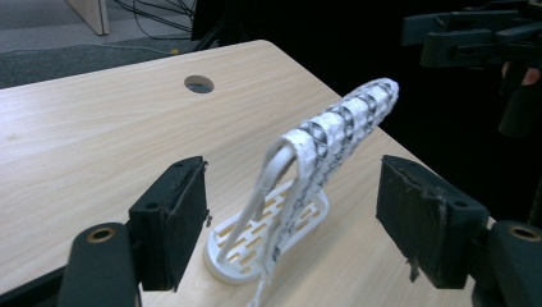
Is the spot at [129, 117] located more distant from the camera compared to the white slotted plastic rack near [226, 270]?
yes

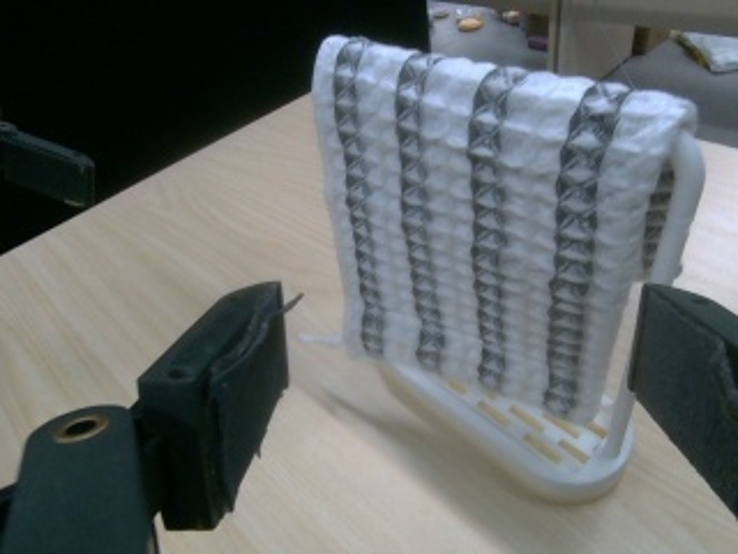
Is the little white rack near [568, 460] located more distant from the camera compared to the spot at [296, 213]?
no

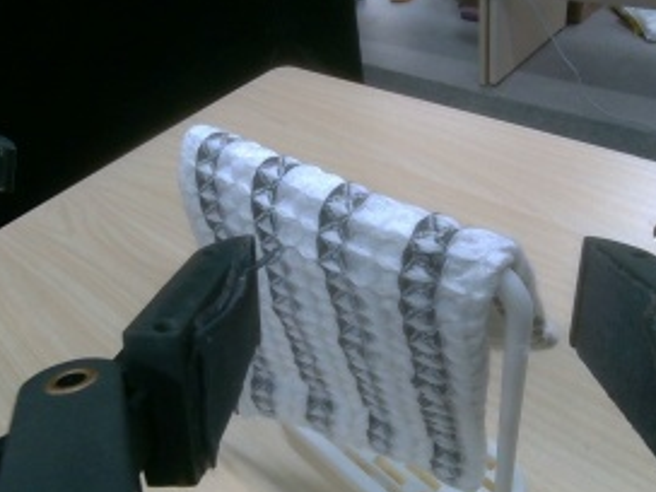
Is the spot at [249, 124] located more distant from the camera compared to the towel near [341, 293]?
yes

